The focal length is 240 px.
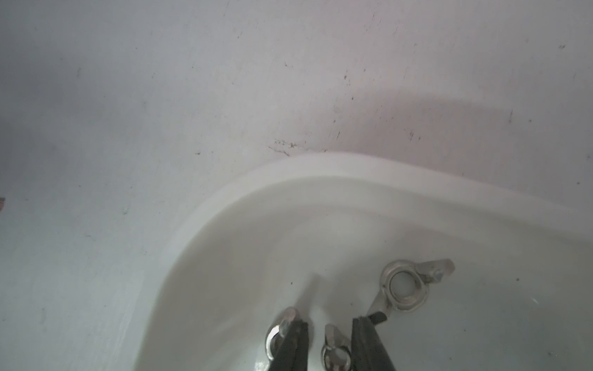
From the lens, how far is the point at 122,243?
0.417 feet

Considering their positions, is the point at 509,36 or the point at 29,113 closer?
the point at 509,36

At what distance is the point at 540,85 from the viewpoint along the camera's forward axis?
107 mm

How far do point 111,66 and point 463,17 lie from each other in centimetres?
19.6

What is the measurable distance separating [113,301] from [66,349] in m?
0.03

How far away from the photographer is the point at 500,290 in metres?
0.10

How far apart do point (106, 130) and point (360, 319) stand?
6.32 inches

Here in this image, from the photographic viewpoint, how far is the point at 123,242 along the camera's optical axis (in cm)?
12.7

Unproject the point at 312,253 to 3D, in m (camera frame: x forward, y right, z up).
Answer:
(0.109, 0.008, -0.030)

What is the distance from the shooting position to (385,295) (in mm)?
101

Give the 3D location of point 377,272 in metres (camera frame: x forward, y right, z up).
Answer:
(0.103, 0.036, -0.036)

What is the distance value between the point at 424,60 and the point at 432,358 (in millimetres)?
129

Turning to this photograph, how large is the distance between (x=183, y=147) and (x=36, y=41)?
125mm

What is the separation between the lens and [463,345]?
3.79 inches

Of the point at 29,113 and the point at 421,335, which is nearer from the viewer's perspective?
the point at 421,335

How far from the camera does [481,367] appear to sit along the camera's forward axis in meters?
0.09

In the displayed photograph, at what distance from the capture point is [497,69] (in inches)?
4.36

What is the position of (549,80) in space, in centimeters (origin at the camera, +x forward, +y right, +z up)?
(10.7, 11.9, 4.6)

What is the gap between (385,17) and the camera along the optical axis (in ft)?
0.40

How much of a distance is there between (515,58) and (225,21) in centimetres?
15.0
